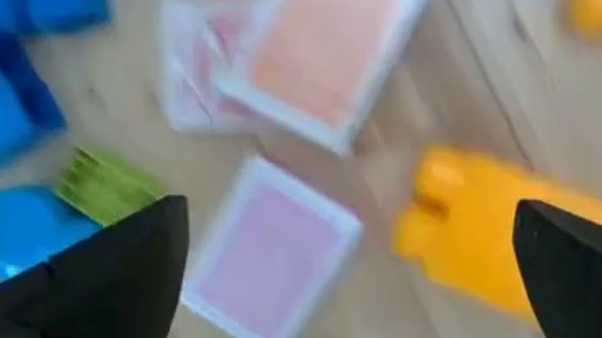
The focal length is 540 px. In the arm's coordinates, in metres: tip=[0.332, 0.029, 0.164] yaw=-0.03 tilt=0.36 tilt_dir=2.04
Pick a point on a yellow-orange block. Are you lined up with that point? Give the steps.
Yellow-orange block: pixel (494, 225)
Spot straight below the gripper: (384, 146)
Error right in the image ≈ 0.051 m
Error up in the image ≈ -0.033 m
Image right, in the arm's axes = (cos(yaw), sin(yaw)) = (cos(-0.03), sin(-0.03)) = (1.000, -0.030)
Image up, in the arm's axes = (-sin(yaw), cos(yaw)) = (0.030, 1.000)
Move = error right × image right + error up × image up = 0.051 × (1.000, -0.030) + (-0.033) × (0.030, 1.000) = (0.050, -0.035) m
Target = tip + move = (0.332, 0.029) + (0.050, -0.035) = (0.382, -0.006) m
Distance to move = √(0.050² + (-0.035)²) = 0.061 m
Lined up (within 0.02 m)? 0.061 ≥ 0.02, so no
